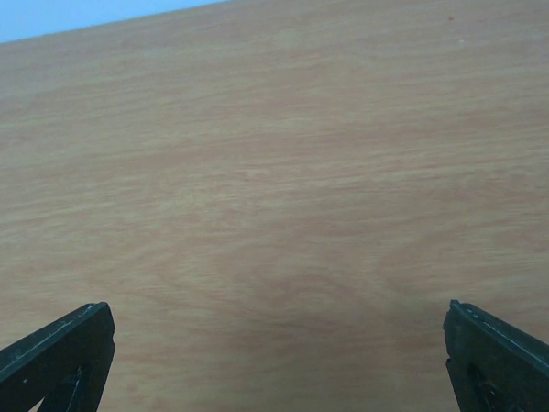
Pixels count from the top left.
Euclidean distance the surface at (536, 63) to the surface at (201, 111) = 9.3 in
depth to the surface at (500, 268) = 5.9 in
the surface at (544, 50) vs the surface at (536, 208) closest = the surface at (536, 208)
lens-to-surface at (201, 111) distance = 10.6 in
